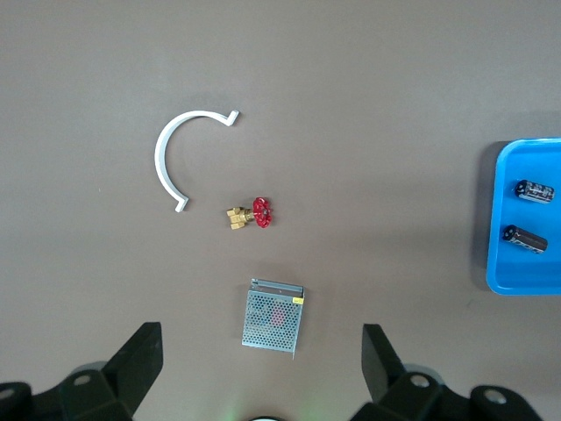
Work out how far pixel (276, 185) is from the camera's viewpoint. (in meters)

about 0.594 m

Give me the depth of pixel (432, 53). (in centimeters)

about 53.8 cm

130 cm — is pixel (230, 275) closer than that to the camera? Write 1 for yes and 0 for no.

1

